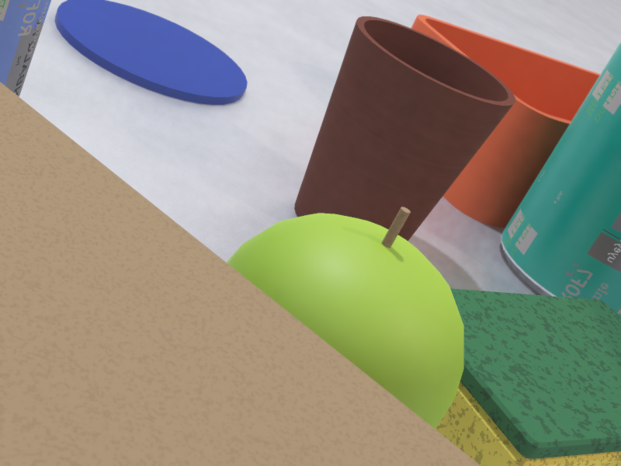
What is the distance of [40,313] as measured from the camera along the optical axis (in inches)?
6.16

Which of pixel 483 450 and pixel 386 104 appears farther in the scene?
pixel 386 104

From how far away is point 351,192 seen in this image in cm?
34.4

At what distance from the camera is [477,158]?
17.45 inches

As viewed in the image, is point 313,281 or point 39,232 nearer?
point 39,232

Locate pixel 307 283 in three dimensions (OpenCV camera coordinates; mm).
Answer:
(-1, 11, 210)

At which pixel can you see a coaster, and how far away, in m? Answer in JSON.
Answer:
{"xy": [150, 51], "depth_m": 0.439}

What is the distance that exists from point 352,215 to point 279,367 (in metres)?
0.179

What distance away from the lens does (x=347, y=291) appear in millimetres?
209

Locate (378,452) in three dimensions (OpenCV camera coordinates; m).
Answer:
(0.012, 0.038, 0.165)

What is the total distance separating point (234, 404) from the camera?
158 mm

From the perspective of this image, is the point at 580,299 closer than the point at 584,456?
No

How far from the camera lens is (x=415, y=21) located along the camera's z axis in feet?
1.616

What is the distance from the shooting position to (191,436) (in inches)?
5.78

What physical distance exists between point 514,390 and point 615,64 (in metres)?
0.180

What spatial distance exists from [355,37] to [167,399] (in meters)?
0.212

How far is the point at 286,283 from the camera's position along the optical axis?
0.693 ft

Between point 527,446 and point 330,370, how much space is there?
0.090 meters
